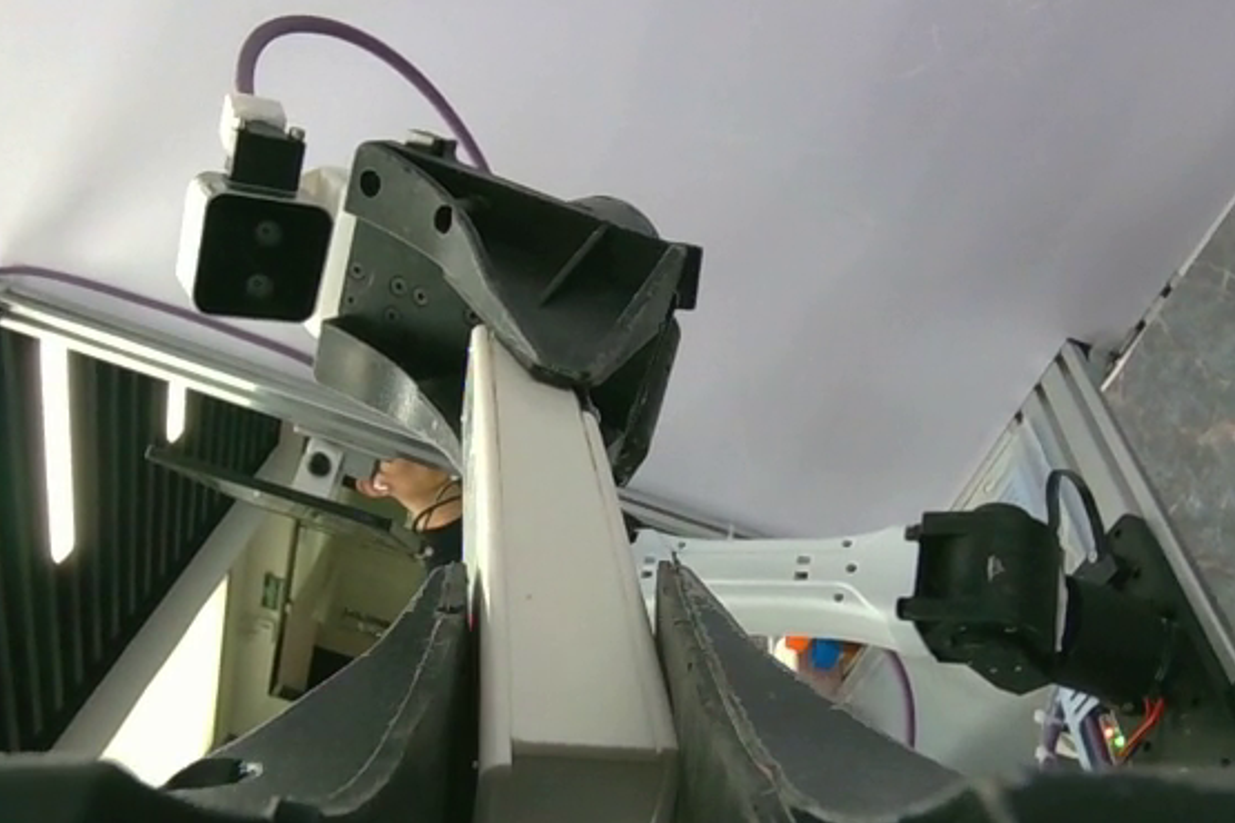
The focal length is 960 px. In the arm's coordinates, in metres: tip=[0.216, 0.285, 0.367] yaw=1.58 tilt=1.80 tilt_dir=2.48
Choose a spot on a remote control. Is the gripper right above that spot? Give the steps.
Remote control: at (544, 539)
Going straight down, the gripper lands at: (571, 584)
Offset right in the picture ≈ 0.005 m, after correcting for the viewing angle (in raw pixels, the point is left of the landing spot)
Offset up in the picture ≈ 0.002 m
Picture right, in the arm's axes = (cos(yaw), sin(yaw)) = (cos(1.58), sin(1.58)) = (-0.009, 1.000)
Picture up, in the arm's axes = (-sin(yaw), cos(yaw)) = (-1.000, -0.009)
Move = offset right · picture right + offset up · picture up = 0.005 · (-0.009, 1.000) + 0.002 · (-1.000, -0.009) = (-0.002, 0.005) m
Target = tip + move = (0.216, 0.285) + (-0.002, 0.005) = (0.214, 0.290) m
Length of the move = √((-0.002)² + 0.005²) = 0.005 m
Lined up (within 0.02 m)? 0.005 < 0.02, so yes
